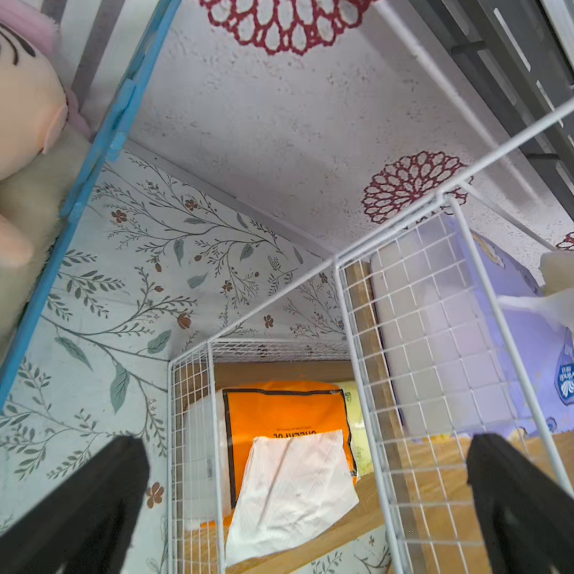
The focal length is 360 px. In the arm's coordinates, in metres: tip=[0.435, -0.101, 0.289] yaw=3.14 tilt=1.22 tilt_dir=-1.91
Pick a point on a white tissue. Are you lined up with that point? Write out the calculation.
White tissue: pixel (297, 495)
Where the gripper would land if it went straight down: (59, 498)
Offset right in the picture ≈ 0.157 m
Offset up in the picture ≈ 0.004 m
Picture right, in the arm's axes = (cos(yaw), sin(yaw)) = (cos(3.14), sin(3.14)) = (-1.000, 0.002)
Picture up, in the arm's axes = (-sin(yaw), cos(yaw)) = (-0.002, -1.000)
Move = offset right * picture right + offset up * picture up = 0.157 * (-1.000, 0.002) + 0.004 * (-0.002, -1.000) = (-0.157, -0.004) m
Goal = tip + move = (0.435, -0.101) + (-0.157, -0.004) = (0.278, -0.105) m
Distance to move = sqrt((-0.157)^2 + (-0.004)^2) = 0.157 m
Lined up (within 0.02 m)? 0.157 >= 0.02, so no
